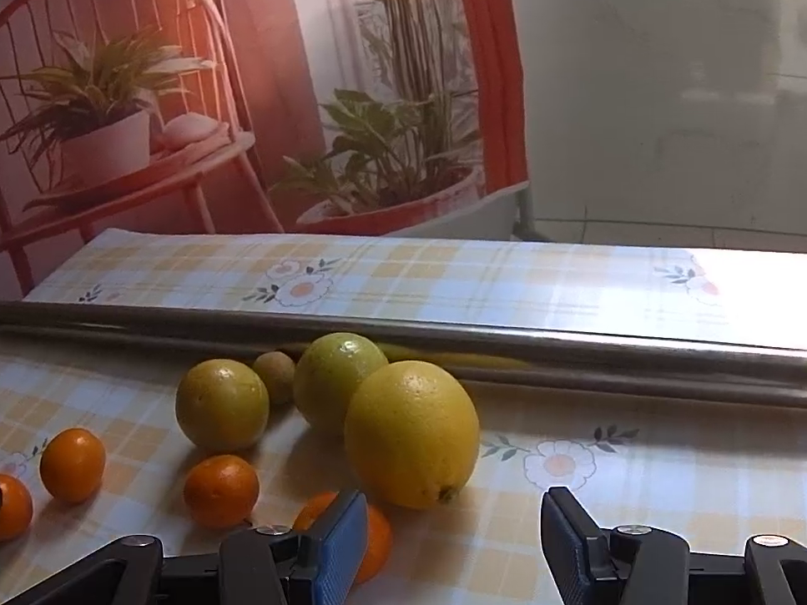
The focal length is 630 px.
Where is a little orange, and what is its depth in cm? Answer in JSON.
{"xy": [73, 463], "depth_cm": 26.9}
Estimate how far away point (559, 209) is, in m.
1.398
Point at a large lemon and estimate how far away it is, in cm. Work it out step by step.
Pixel: (411, 426)
Edges: (394, 503), (430, 364)
Span in the image = √((430 − 394)² + (503 − 364)²) = 144 px
True span ≈ 5.6 cm
Depth = focal length × true span / span in the image = 630 × 5.6 / 144 = 24.5 cm
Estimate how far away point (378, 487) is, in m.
0.237
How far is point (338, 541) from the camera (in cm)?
11.0
